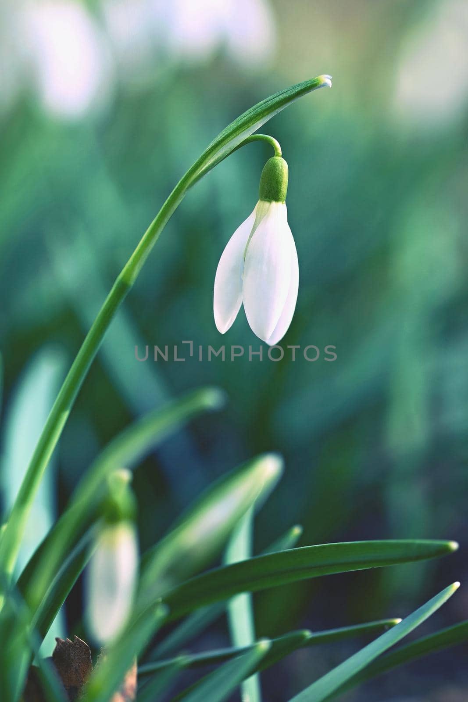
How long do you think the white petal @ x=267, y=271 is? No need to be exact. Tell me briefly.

Probably 2 cm.

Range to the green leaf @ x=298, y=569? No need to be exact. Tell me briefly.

That's 17 cm.

